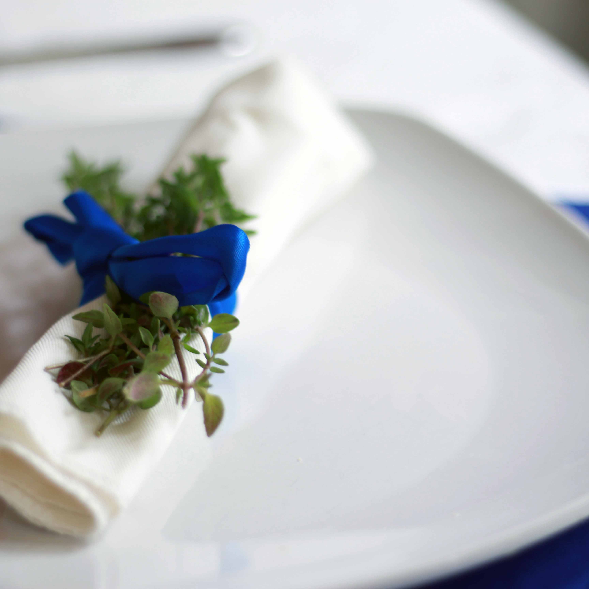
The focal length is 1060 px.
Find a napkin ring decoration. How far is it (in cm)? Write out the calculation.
Position in the image: (144, 309)
Edges: (89, 194), (208, 434)
Apparent size = sqrt((208 - 89)^2 + (434 - 194)^2) = 268 px
Physical size: about 8.3 cm
Distance from the camera = focal length * physical size / apparent size = 1060 * 8.3 / 268 = 32.8 cm
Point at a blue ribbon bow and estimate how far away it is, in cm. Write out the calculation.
Position in the image: (145, 256)
Edges: (25, 229), (242, 277)
Apparent size = sqrt((242 - 25)^2 + (277 - 229)^2) = 222 px
Physical size: about 7.1 cm
Distance from the camera = focal length * physical size / apparent size = 1060 * 7.1 / 222 = 33.9 cm
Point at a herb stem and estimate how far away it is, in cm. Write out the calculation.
Position in the image: (180, 360)
Edges: (171, 319), (187, 405)
Apparent size = sqrt((187 - 171)^2 + (405 - 319)^2) = 87 px
Physical size: about 2.7 cm
Distance from the camera = focal length * physical size / apparent size = 1060 * 2.7 / 87 = 32.9 cm
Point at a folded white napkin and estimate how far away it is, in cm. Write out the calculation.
Position in the image: (117, 463)
Edges: (18, 509), (322, 92)
Apparent size = sqrt((322 - 18)^2 + (509 - 92)^2) = 516 px
Physical size: about 15.2 cm
Distance from the camera = focal length * physical size / apparent size = 1060 * 15.2 / 516 = 31.2 cm
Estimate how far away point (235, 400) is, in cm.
35.5
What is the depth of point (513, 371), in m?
0.367
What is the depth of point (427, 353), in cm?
37.7
